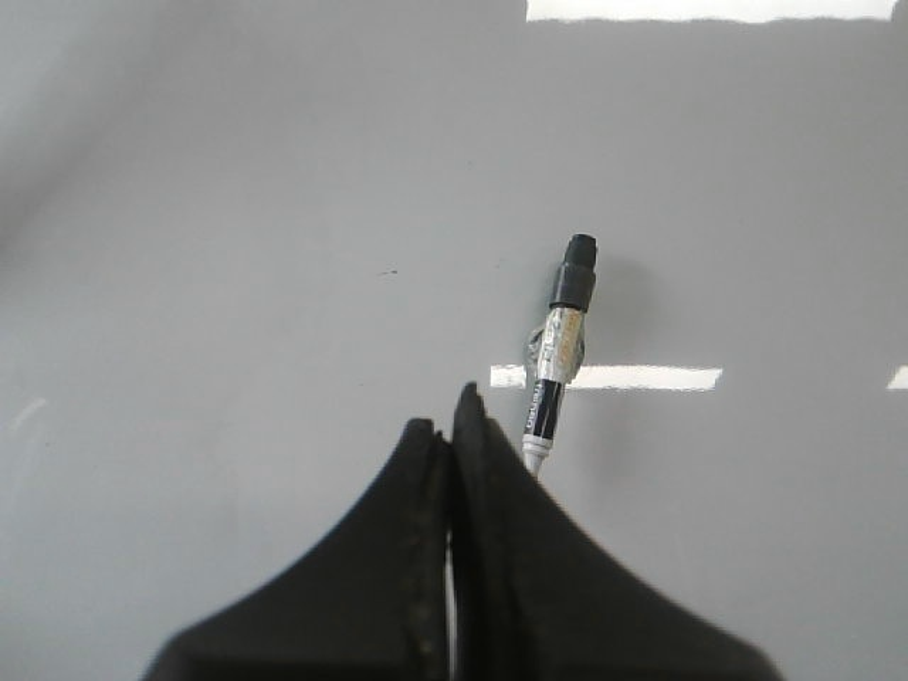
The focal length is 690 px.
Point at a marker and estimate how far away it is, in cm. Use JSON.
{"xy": [575, 280], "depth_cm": 35.3}
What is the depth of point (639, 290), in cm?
37.8
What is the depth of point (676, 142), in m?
0.39
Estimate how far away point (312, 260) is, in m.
0.38
